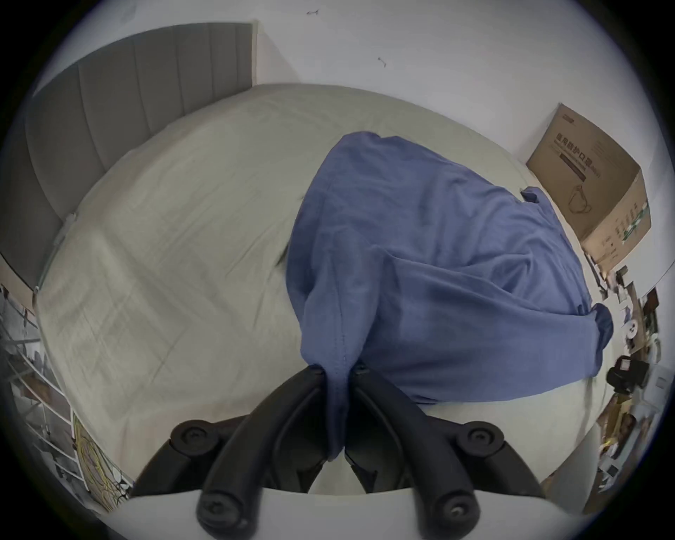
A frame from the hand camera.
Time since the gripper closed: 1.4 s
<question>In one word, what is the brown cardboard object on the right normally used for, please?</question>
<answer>Packaging</answer>
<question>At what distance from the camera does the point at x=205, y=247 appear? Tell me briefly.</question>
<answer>The depth of the point at x=205, y=247 is 5.5 inches.</answer>
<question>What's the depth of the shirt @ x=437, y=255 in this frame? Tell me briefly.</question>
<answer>Seen from the camera, the shirt @ x=437, y=255 lies at a depth of 6.3 inches.</answer>
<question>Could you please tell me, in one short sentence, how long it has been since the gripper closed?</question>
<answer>It has been 1.4 seconds since the gripper closed.</answer>
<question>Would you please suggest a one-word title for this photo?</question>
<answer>Laundry</answer>
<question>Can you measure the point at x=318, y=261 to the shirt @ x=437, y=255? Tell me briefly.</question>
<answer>The vector from the point at x=318, y=261 to the shirt @ x=437, y=255 has a length of 4.1 inches.</answer>
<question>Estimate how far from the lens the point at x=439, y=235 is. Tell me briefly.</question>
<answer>The depth of the point at x=439, y=235 is 6.9 inches.</answer>
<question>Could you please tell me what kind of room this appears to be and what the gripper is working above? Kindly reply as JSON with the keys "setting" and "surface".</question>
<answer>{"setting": "bedroom", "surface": "bed"}</answer>
